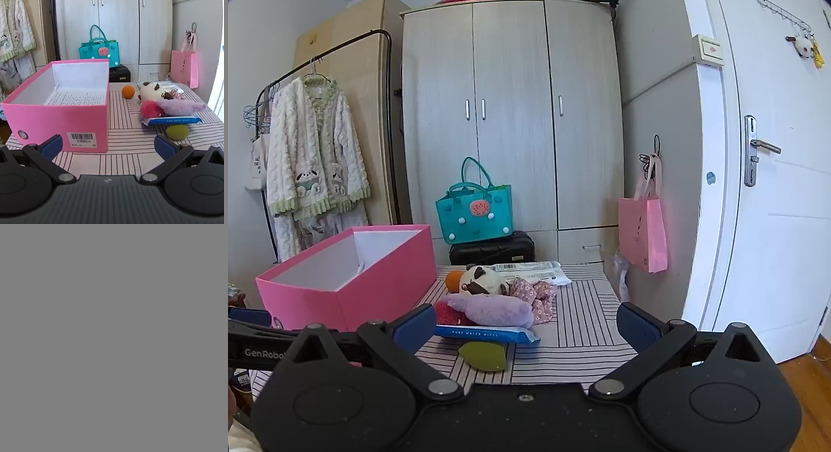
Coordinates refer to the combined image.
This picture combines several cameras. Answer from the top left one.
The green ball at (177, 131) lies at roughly twenty-seven centimetres from the camera.
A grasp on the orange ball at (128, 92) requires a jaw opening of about four centimetres.
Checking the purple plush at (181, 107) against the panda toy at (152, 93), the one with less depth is the purple plush.
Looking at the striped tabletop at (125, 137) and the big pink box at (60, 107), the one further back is the striped tabletop.
